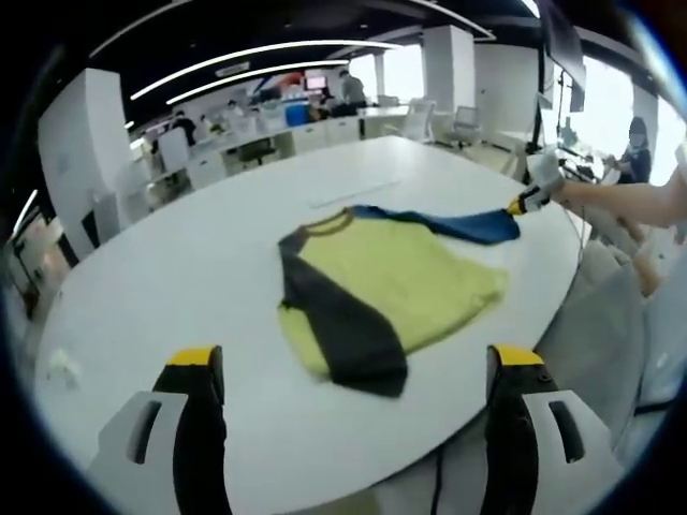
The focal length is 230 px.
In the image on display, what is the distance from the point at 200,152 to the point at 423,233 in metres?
2.612

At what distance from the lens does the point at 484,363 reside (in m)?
0.244

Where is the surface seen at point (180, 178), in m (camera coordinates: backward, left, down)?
(-3.354, 3.366, -1.457)

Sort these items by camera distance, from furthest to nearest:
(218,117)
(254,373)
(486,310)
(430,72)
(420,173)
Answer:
1. (218,117)
2. (430,72)
3. (420,173)
4. (486,310)
5. (254,373)

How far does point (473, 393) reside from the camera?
8.49 inches

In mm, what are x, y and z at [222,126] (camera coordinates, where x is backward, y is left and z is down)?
(-3986, 2964, -2892)

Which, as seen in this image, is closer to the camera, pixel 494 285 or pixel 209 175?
pixel 494 285

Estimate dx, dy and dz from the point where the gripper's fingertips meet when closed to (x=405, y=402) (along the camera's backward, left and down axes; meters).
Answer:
(-0.099, -0.064, 0.127)

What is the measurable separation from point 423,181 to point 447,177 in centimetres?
10.7

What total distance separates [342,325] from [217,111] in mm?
7455

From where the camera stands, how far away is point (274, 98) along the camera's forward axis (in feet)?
14.467

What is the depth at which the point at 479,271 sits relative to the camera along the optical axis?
0.370 metres

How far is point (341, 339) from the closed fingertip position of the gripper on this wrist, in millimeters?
176

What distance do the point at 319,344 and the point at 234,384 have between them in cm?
13.9

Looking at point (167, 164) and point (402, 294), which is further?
point (167, 164)

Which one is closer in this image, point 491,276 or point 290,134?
point 491,276

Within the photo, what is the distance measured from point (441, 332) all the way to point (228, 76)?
7309 mm

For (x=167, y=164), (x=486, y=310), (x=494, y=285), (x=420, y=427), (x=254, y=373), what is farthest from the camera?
(x=167, y=164)

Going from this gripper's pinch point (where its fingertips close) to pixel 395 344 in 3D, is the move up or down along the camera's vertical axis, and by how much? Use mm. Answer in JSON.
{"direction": "down", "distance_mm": 67}

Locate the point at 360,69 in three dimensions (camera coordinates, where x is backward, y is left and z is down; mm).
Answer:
(-5703, -235, -6037)

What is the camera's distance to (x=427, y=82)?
342.6cm

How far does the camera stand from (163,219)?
71.2 centimetres

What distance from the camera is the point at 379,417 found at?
0.212 metres

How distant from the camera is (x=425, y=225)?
48.5 cm

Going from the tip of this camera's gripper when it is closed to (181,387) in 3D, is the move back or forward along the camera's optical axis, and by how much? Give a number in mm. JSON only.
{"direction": "back", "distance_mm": 64}

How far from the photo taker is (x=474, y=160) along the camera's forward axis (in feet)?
10.457

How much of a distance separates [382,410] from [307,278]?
0.242 metres
